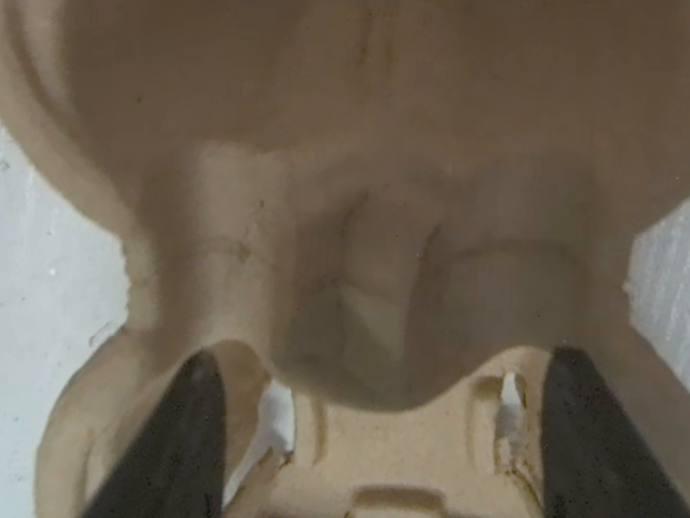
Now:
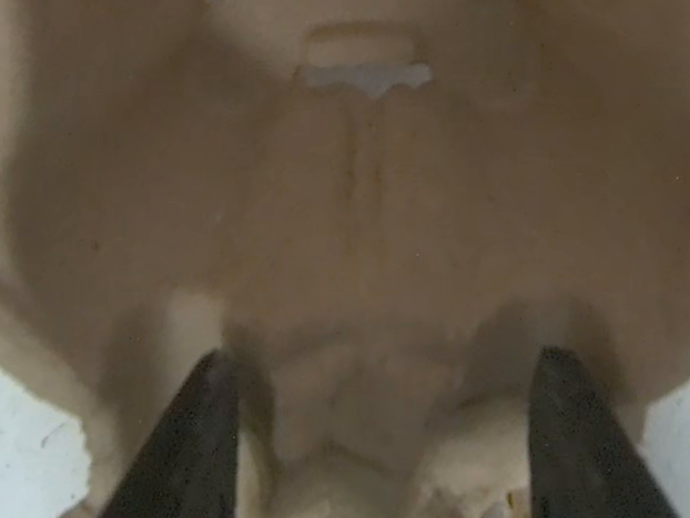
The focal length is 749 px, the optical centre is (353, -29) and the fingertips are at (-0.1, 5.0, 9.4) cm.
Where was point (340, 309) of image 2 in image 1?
[350, 145]
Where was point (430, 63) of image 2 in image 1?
out of view
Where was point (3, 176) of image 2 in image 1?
[62, 13]
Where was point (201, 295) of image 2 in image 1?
[229, 145]
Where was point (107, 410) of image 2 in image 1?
[144, 233]
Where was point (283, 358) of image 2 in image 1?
[299, 188]
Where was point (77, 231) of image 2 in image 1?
[123, 84]
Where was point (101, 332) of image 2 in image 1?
[141, 165]
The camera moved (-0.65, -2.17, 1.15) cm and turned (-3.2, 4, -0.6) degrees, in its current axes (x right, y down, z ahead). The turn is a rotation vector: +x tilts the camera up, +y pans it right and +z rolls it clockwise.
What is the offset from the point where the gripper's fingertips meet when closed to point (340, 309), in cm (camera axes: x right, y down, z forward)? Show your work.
Same point in image 1: (350, 145)
Lens distortion: small
Corrected for the turn = (350, 145) rotated by (3.2, -4, 0.6) degrees = (296, 102)
Shift in y = 102 − 309 = -207 px
Pixels from centre = 102 − (-29) = 131 px
Depth = (focal length × move down − pixels from centre × move ahead) ÷ shift = (749 × (-2.17) − 131 × 1.15) ÷ (-207) = (-1625.33 − 150.65) ÷ (-207) = -1775.98 ÷ (-207) = 8.6 cm
Right of the camera ≈ -0.2 cm
Down from the camera ≈ 3.6 cm
Offset = (right, down, depth) − fingertips = (-0.2, 3.6, 8.6) − (-0.1, 5.0, 9.4) = (-0.1, -1.4, -0.8) cm
Would the fingertips close on that exact spot? maybe
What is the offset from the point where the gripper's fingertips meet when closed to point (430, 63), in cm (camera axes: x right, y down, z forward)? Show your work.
Same point in image 1: out of view, so can't triangulate
Depth ≈ 11.4 cm
Right of the camera = (x − centre x) × depth ÷ focal length = (430 − 353) × 11.4 ÷ 749 = 1.2 cm
Down from the camera = (y − centre y) × depth ÷ focal length = (63 − (-29)) × 11.4 ÷ 749 = 1.4 cm
Offset = (right, down, depth) − fingertips = (1.2, 1.4, 11.4) − (-0.1, 5.0, 9.4) = (1.3, -3.6, 2.0) cm
Would the fingertips close on that exact spot? no
